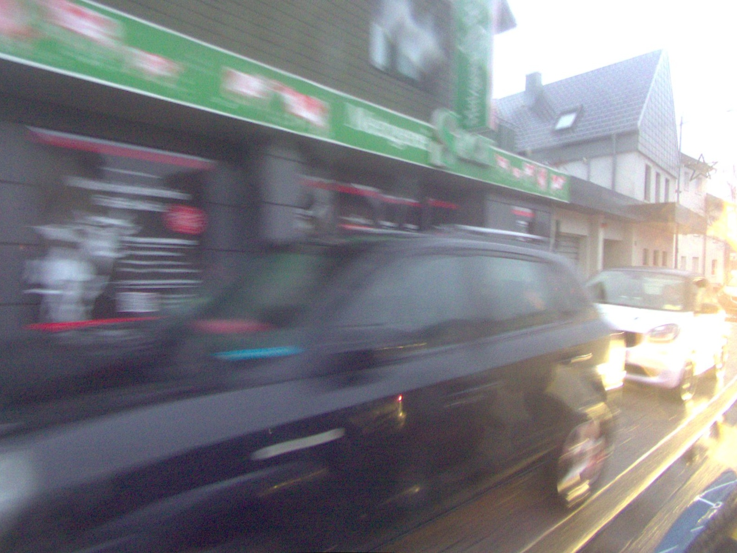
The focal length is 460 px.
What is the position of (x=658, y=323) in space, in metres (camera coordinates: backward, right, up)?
(-5.72, 3.46, -0.54)

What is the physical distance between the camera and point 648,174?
17428 mm

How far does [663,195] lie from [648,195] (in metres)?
2.65

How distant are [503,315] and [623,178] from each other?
1620cm

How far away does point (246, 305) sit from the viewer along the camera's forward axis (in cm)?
299

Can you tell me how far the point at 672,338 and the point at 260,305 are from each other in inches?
202

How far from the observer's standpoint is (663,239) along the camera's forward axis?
19.6 metres

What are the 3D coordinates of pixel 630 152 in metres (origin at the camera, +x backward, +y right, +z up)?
(-16.69, 9.21, 4.20)

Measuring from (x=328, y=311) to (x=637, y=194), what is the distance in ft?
54.8

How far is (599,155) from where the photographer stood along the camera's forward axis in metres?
17.5

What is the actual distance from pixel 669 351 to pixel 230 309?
5182 millimetres

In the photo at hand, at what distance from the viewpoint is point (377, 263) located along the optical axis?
1.95 m

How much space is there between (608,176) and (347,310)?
1703 cm

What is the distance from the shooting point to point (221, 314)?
277 cm

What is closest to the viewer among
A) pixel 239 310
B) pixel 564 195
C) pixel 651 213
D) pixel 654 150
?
pixel 239 310

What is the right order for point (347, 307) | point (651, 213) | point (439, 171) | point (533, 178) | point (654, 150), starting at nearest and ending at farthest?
point (347, 307) < point (439, 171) < point (533, 178) < point (651, 213) < point (654, 150)

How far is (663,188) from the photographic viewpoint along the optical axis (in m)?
19.6

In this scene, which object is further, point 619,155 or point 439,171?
point 619,155

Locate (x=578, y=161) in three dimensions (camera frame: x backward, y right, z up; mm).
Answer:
(-18064, 8035, 4256)

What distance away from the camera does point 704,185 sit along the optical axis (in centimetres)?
3221

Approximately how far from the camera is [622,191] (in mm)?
16786

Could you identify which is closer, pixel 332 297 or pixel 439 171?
pixel 332 297

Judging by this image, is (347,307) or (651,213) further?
(651,213)
